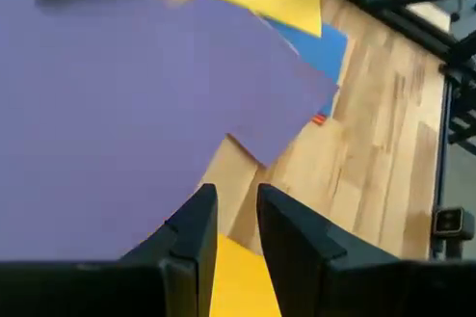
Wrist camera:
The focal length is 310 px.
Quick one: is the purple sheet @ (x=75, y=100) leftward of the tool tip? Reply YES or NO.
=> YES
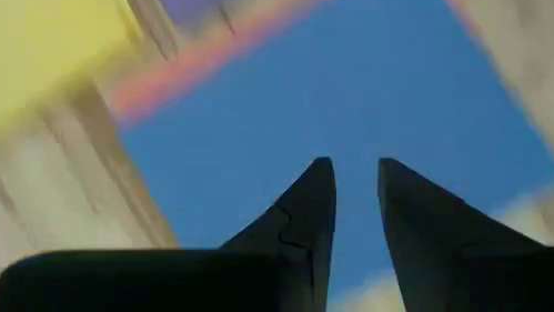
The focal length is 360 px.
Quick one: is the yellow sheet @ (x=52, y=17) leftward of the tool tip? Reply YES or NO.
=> YES
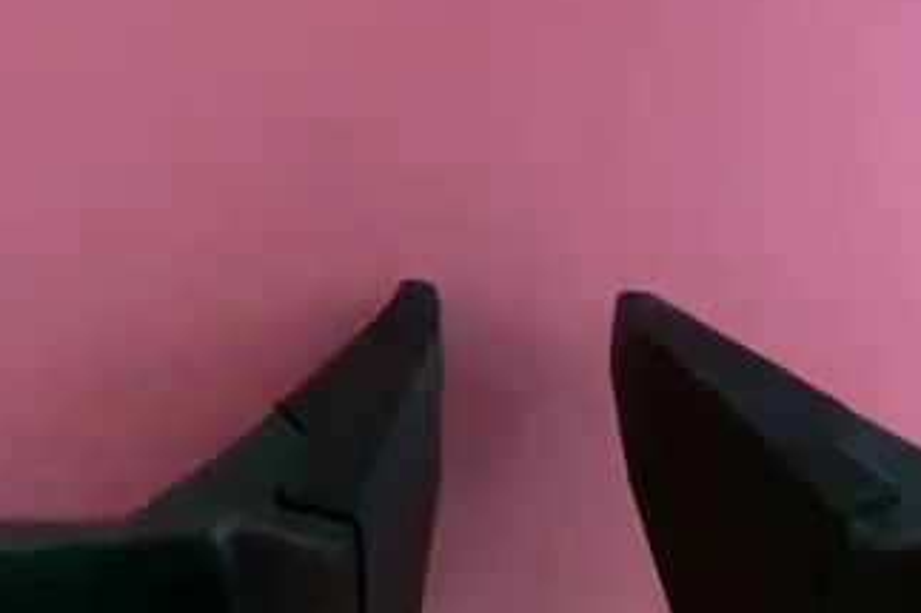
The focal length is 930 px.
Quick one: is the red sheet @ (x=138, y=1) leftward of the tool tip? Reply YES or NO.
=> YES
